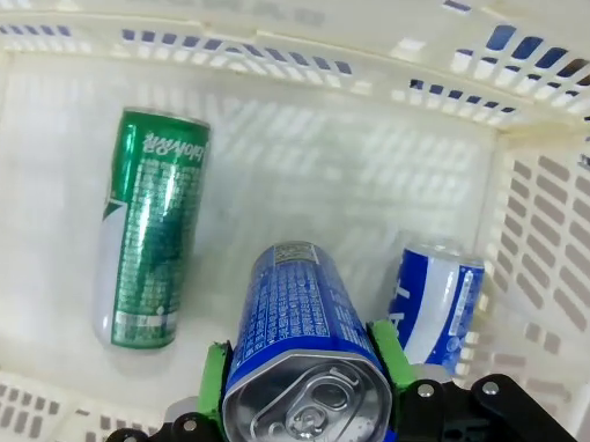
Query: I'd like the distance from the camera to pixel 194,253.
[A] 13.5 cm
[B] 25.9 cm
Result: B
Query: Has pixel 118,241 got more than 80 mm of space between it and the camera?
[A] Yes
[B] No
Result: A
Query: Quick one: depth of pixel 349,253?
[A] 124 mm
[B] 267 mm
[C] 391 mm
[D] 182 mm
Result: B
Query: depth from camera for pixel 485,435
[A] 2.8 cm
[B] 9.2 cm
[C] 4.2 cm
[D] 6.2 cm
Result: B
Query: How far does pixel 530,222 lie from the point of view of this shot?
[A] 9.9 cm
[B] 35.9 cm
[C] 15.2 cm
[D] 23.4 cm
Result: D
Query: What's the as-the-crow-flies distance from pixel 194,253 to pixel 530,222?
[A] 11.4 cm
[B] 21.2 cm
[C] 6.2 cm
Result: B
